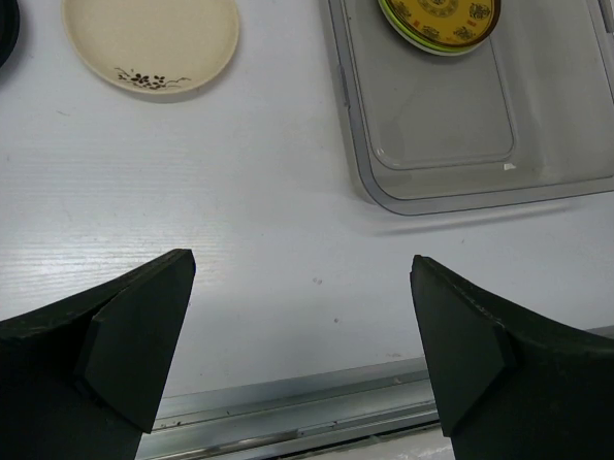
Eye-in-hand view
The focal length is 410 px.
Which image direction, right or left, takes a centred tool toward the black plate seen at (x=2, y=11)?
left
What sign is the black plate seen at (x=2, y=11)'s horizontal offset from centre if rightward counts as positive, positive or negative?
negative
